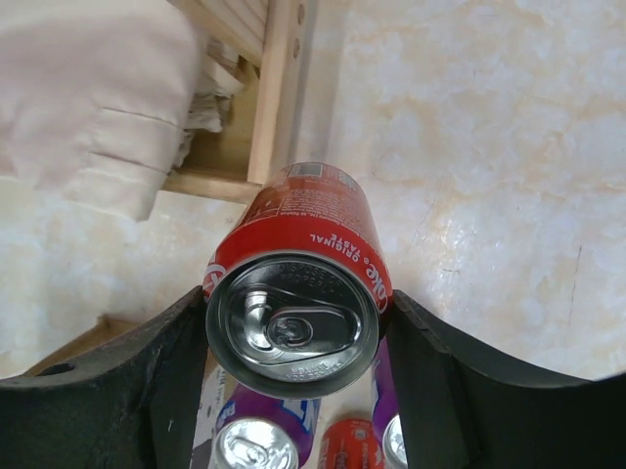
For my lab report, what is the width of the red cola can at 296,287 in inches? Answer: The width across the red cola can at 296,287 works out to 2.2 inches.
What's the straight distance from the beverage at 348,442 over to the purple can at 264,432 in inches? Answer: The distance from the beverage at 348,442 to the purple can at 264,432 is 4.6 inches.
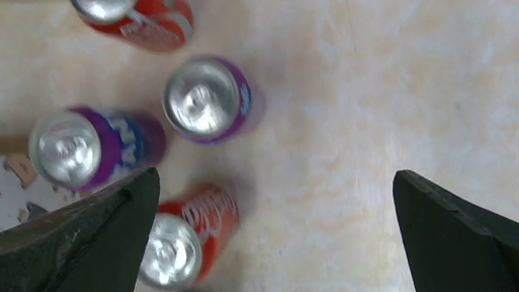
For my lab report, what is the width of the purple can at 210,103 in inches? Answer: The width across the purple can at 210,103 works out to 2.5 inches.
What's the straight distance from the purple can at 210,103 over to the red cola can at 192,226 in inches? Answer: The distance from the purple can at 210,103 to the red cola can at 192,226 is 3.4 inches.
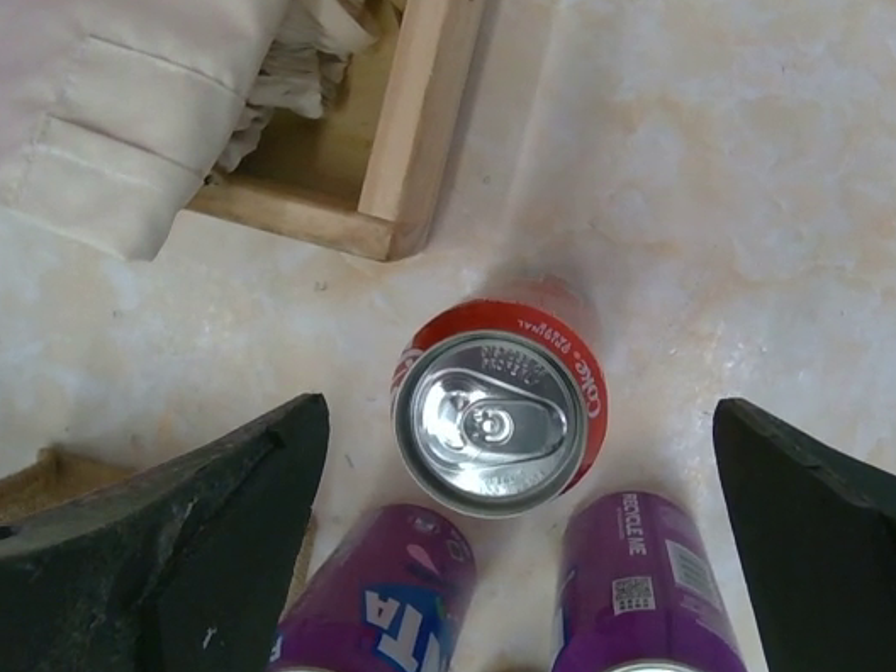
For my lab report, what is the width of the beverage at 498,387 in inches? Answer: The width across the beverage at 498,387 works out to 2.3 inches.
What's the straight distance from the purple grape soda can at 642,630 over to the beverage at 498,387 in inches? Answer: The distance from the purple grape soda can at 642,630 to the beverage at 498,387 is 3.5 inches.
